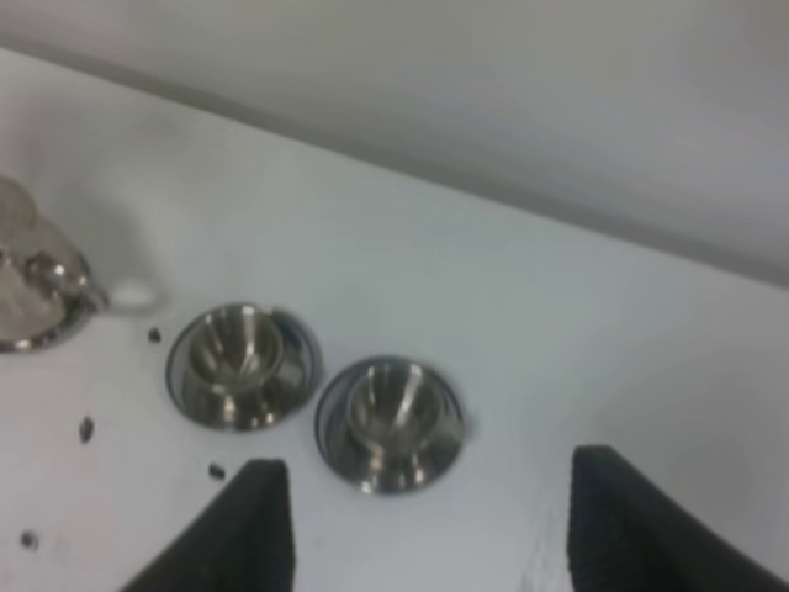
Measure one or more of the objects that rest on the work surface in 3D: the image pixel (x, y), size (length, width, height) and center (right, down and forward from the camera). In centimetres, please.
- metal saucer: [387, 424], [9.1, 7.2, 4.0], [-0.4, 8.1, 46.3] cm
- round metal tray: [356, 463], [8.8, 8.2, 1.7], [-0.6, 8.4, 47.5] cm
- metal saucer: [265, 364], [9.6, 7.0, 3.9], [-9.6, 4.6, 47.9] cm
- round metal tray: [297, 376], [9.7, 7.9, 1.7], [-9.7, 4.9, 49.0] cm

